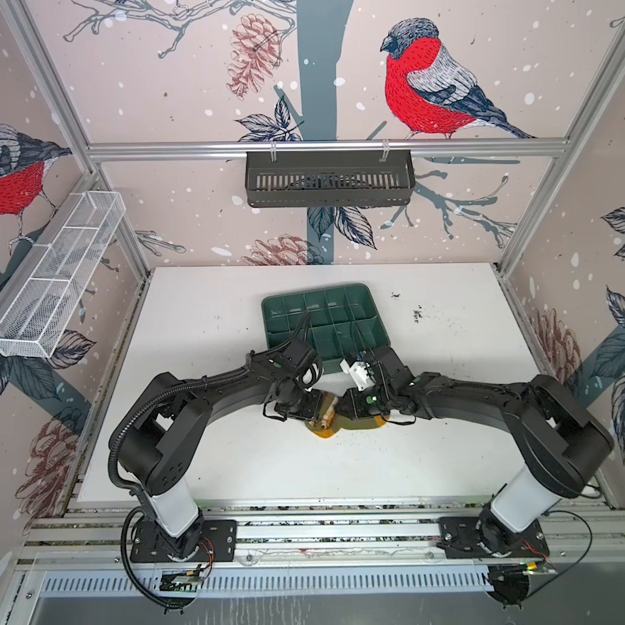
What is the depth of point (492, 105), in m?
0.891
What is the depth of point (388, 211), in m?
1.121
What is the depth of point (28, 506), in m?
0.760
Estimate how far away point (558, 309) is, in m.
1.008
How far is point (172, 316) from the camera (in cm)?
110.8
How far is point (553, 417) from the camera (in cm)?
52.4
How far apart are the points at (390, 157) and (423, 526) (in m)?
0.826
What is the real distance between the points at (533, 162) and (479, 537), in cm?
89.4
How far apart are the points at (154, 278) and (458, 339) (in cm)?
95.0
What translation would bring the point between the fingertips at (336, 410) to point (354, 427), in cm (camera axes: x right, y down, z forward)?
4.1, 3.8, -0.8
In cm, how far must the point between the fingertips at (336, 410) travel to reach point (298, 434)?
10.6
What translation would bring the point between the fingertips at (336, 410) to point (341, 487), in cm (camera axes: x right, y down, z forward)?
0.4, 14.0, -8.1
